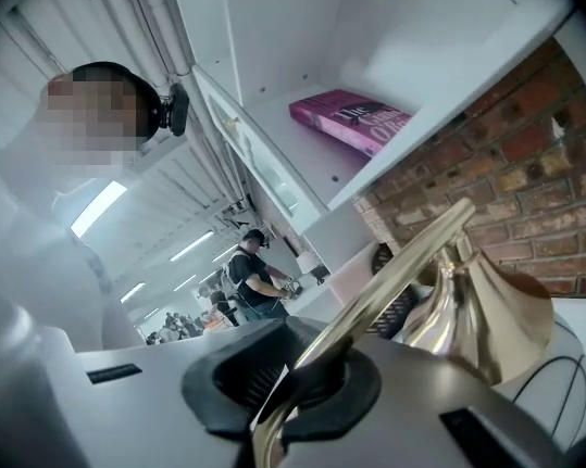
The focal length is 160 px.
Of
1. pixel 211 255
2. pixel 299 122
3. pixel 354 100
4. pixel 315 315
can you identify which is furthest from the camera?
pixel 211 255

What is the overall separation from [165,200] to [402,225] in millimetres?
2800

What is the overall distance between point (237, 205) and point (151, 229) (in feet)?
5.343

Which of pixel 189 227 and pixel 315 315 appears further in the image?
pixel 189 227

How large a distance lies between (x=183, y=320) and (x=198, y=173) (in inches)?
128.74

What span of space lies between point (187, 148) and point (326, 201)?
1.895m

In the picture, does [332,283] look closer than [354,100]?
No

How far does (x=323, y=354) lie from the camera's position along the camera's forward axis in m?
0.065

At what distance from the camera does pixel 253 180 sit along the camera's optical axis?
89.01 inches

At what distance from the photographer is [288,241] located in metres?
2.770

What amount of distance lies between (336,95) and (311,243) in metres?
0.457

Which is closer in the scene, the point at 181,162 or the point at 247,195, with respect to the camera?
the point at 181,162

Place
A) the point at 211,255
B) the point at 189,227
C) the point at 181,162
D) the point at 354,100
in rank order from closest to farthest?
the point at 354,100 < the point at 181,162 < the point at 189,227 < the point at 211,255

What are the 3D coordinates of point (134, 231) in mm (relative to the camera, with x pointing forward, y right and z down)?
(2002, -2551, -49)

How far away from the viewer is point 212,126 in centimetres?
127.0

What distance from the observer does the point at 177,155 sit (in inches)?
57.94

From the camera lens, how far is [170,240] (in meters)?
2.827

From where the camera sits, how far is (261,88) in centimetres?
32.2

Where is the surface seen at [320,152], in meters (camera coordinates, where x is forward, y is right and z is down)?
(0.328, 0.058, -0.174)

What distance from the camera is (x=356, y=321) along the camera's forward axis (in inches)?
2.50

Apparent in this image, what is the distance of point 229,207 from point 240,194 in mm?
634

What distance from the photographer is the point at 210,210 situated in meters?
3.008

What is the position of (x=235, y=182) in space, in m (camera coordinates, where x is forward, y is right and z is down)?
(2.338, -0.866, -0.776)
